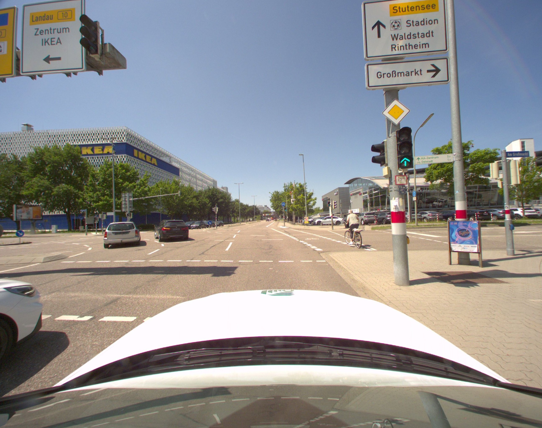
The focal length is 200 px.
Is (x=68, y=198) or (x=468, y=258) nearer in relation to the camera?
(x=468, y=258)

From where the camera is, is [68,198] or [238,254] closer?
[238,254]

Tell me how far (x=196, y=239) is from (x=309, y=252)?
9.73 metres

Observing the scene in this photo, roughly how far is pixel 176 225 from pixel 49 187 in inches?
1846

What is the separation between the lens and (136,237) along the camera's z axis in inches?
446

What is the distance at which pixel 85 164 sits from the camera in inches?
1786

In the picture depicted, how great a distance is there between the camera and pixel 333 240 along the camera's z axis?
11.9 m

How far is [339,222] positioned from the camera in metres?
30.6

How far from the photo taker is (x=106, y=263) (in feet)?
23.2

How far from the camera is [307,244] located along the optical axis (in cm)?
1057

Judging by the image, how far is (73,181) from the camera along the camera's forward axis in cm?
4333

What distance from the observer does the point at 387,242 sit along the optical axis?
1037 centimetres

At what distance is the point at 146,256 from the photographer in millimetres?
8246

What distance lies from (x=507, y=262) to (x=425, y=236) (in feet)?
22.6

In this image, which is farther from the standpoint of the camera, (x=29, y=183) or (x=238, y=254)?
(x=29, y=183)

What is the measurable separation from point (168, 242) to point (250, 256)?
8.32 meters

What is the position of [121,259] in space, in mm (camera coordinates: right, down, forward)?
(-5807, 1762, 7678)

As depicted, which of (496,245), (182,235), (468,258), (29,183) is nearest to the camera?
(468,258)

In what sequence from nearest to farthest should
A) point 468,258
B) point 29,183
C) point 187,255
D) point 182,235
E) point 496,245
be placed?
point 468,258
point 187,255
point 496,245
point 182,235
point 29,183

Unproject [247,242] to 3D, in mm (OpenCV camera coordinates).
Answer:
(-1571, 1723, 11812)

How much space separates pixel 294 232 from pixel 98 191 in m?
45.5

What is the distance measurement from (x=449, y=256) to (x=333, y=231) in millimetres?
11383

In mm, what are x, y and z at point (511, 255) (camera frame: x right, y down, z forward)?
(7782, 1371, 6652)
